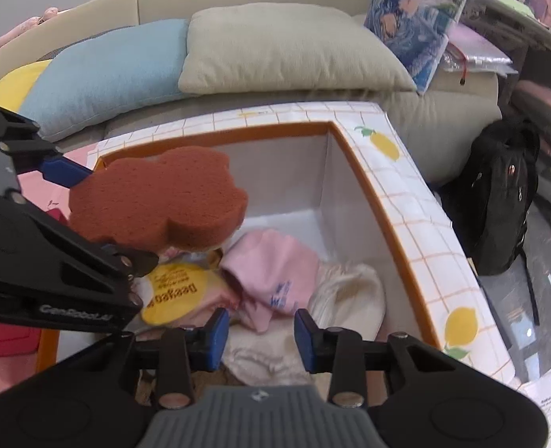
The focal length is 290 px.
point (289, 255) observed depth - 0.20 m
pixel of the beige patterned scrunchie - no beige patterned scrunchie in view
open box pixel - (404, 231)
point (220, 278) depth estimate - 0.20 m
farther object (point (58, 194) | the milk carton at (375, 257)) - no milk carton visible
